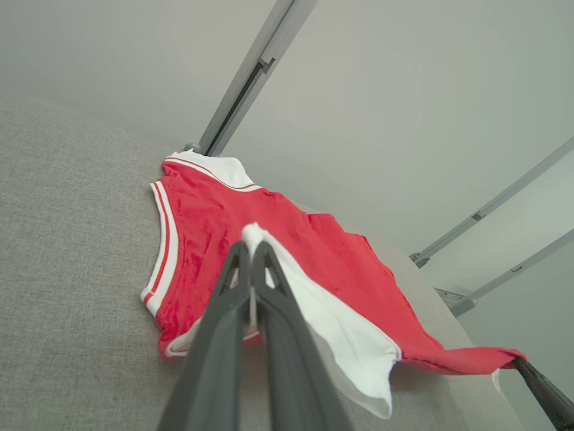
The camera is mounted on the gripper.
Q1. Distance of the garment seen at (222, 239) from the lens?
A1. 29.7 centimeters

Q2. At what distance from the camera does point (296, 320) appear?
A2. 7.1 centimeters

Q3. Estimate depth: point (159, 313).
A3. 20.5 centimeters

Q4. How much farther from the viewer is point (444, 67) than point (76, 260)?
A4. 55.6 centimeters

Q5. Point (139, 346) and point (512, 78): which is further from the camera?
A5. point (512, 78)

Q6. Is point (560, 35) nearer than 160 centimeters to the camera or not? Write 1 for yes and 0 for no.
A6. 1

